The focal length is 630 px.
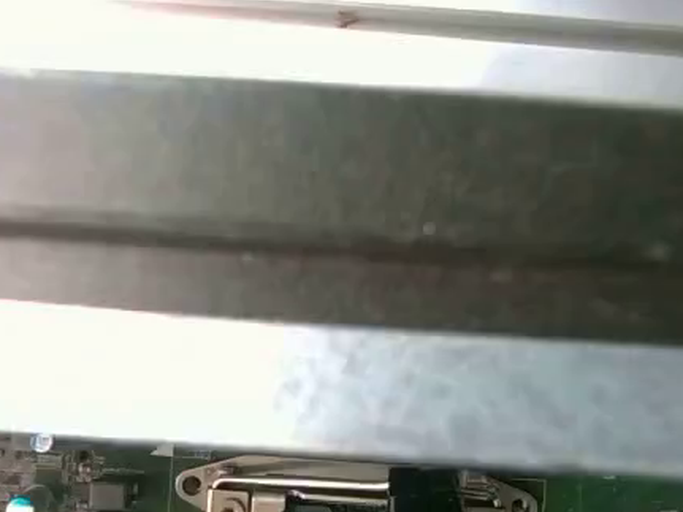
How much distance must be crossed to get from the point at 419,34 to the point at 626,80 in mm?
70

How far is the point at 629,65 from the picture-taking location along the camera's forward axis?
19.9 centimetres

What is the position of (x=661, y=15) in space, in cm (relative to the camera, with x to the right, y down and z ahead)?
(10.6, -8.0, 20.0)

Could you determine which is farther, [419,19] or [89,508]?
[419,19]

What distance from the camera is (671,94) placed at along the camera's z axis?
0.20 metres

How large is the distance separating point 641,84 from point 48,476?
0.22 meters

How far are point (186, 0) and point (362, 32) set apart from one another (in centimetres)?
5.9

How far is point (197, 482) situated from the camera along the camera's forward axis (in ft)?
0.59

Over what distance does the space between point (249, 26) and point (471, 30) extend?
7.3 centimetres

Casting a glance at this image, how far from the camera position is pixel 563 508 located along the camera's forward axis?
0.577 feet

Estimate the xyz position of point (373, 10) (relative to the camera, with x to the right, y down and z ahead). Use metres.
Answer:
(0.011, -0.081, 0.206)

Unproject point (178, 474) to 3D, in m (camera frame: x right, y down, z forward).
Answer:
(-0.046, 0.062, 0.182)

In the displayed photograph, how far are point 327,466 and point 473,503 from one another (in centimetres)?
4.2

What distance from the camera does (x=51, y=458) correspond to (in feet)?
0.59

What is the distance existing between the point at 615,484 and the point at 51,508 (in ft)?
0.53

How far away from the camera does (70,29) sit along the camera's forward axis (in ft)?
0.69

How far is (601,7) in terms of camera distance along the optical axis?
201 millimetres

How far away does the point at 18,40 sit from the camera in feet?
0.69

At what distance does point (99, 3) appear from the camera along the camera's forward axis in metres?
0.21
